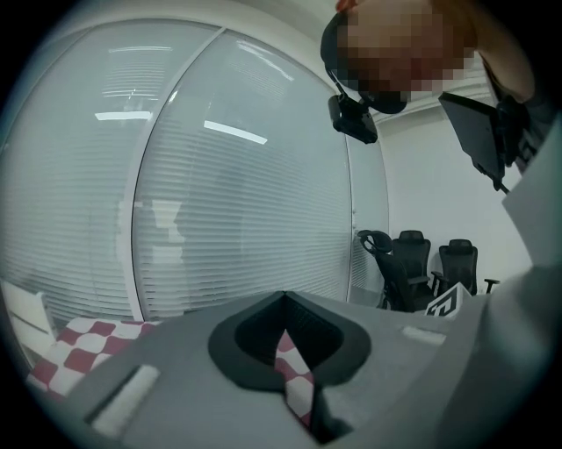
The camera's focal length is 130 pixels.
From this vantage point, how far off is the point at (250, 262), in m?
Roughly 0.442 m
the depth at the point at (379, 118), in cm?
Roughly 128.5 cm
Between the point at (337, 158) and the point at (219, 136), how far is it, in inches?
Roughly 26.8 in
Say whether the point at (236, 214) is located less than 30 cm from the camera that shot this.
No
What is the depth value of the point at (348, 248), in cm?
Roughly 78.5 cm
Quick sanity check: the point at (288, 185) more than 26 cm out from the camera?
Yes
